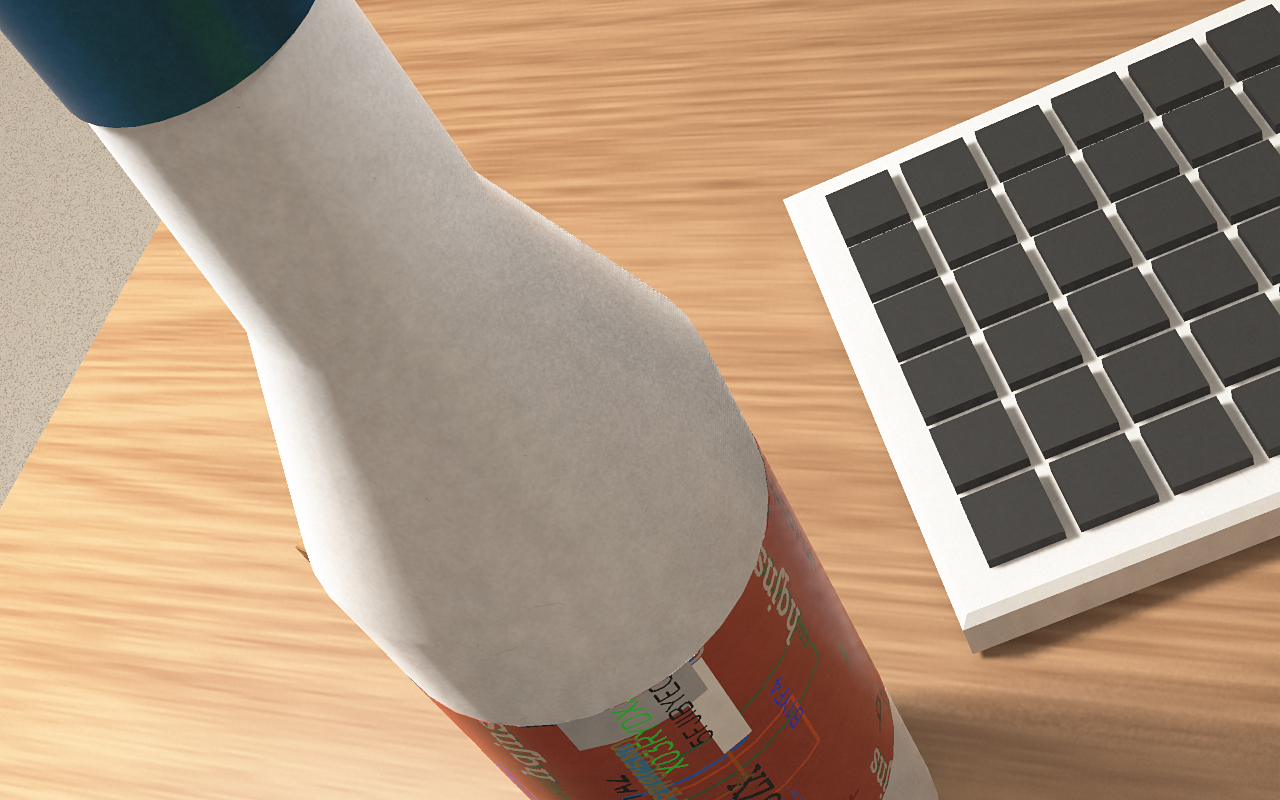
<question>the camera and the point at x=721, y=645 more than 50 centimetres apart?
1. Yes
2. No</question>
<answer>2</answer>
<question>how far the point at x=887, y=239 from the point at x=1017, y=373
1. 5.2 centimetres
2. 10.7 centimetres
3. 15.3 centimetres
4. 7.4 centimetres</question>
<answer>1</answer>
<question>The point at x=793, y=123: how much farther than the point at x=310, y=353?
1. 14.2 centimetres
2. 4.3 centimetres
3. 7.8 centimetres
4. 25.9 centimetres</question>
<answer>4</answer>
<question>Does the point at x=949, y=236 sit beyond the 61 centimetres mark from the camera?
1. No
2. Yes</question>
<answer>1</answer>
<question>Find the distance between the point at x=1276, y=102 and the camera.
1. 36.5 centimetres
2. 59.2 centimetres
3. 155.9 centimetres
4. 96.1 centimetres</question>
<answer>1</answer>
